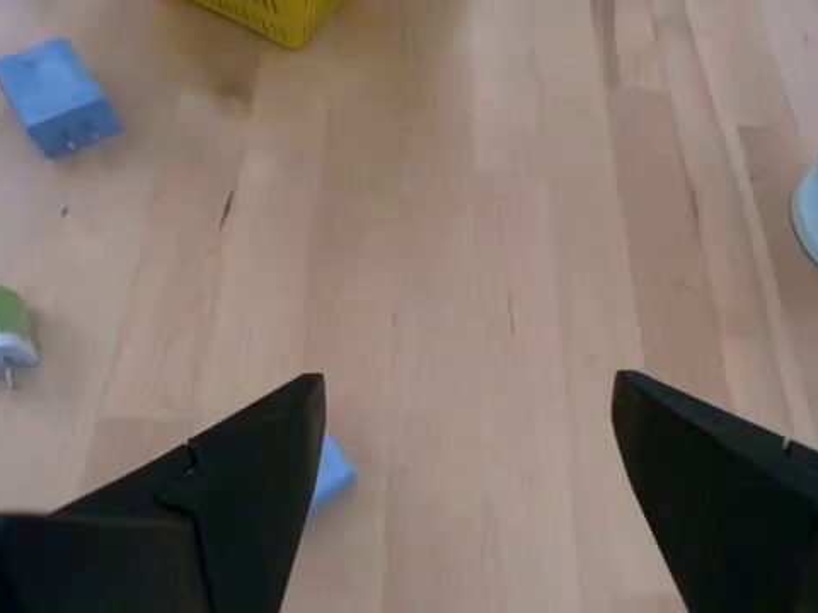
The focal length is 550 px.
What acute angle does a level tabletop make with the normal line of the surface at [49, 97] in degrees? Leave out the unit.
89

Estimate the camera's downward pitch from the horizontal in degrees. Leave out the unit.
67

